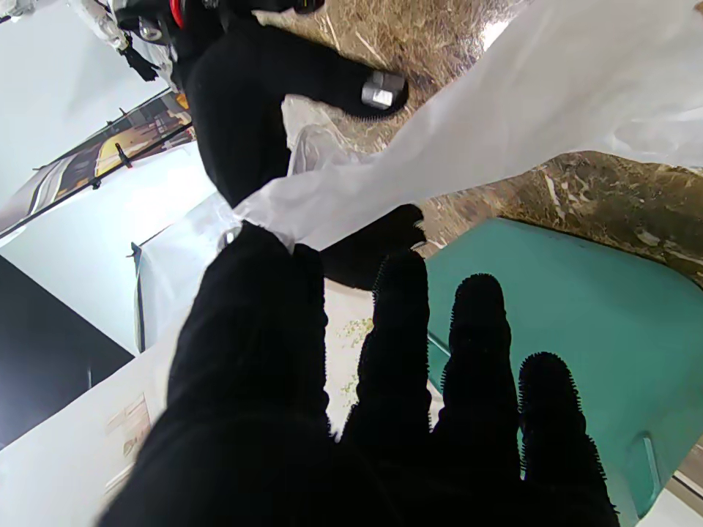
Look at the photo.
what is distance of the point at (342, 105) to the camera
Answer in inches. 6.2 inches
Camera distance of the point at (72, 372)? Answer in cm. 284.9 centimetres
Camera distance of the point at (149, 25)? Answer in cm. 20.9 centimetres
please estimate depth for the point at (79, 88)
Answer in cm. 243.1 centimetres
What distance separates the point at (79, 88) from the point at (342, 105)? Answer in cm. 296.2 centimetres
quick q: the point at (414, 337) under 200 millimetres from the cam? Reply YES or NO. YES
